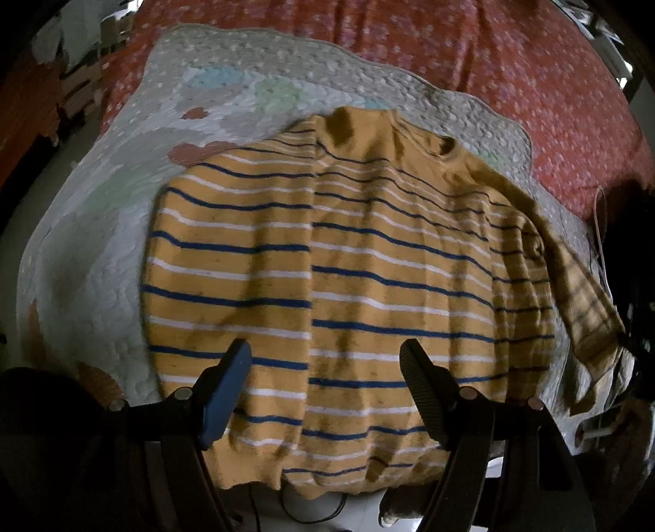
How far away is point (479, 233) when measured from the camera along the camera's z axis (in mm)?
256

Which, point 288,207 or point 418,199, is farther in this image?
point 418,199

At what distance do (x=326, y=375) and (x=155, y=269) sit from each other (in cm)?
14.1

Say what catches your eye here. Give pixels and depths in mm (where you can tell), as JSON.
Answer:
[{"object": "red flowered bedspread", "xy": [512, 74]}, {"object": "small mustard-yellow sweater", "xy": [328, 265], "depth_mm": 183}, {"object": "pale quilted mat", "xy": [102, 228]}]

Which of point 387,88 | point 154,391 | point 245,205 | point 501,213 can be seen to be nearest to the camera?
point 154,391

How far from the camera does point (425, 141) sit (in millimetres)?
343

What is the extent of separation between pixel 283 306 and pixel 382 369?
0.267 feet

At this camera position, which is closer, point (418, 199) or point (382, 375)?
point (382, 375)

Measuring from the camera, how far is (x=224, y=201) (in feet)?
0.64

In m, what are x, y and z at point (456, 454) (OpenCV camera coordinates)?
(0.034, 0.048, 0.047)

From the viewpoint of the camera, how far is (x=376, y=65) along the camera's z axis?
31.8 centimetres

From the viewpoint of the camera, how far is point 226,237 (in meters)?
0.18

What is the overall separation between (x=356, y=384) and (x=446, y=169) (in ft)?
1.13

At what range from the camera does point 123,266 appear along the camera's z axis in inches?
6.14

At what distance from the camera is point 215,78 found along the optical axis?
0.996 ft

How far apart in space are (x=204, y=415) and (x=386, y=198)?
0.727 ft

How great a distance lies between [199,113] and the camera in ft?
0.94

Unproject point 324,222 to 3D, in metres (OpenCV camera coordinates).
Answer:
(-0.001, -0.042, 0.201)
